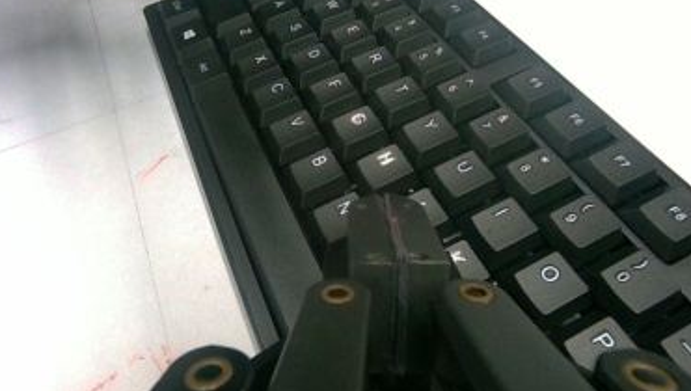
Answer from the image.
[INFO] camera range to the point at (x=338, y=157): 0.134 m
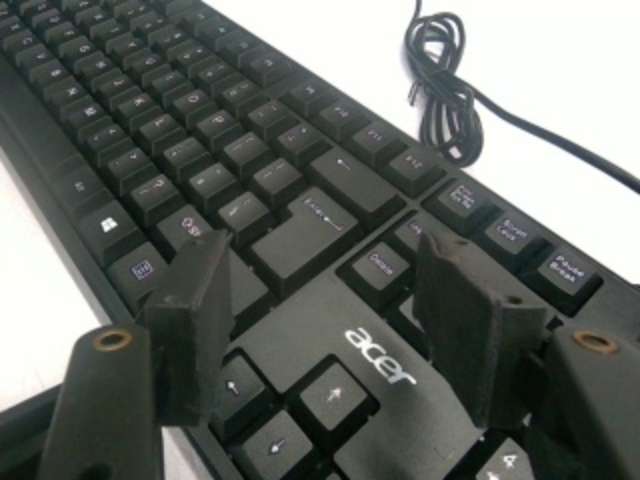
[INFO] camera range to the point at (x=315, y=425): 0.112 m
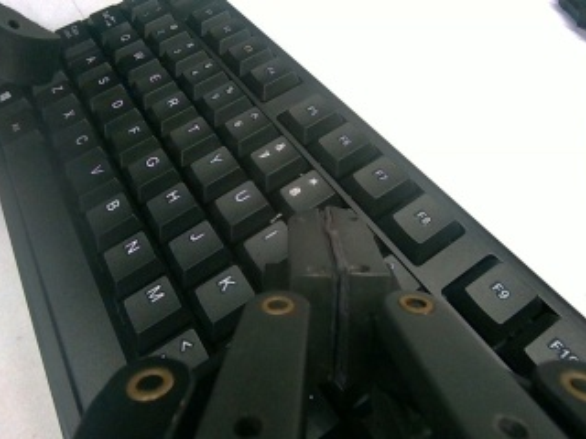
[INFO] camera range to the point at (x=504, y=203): 0.144 m
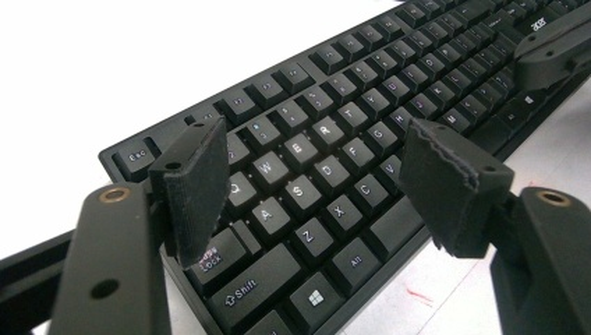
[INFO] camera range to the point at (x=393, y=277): 0.149 m
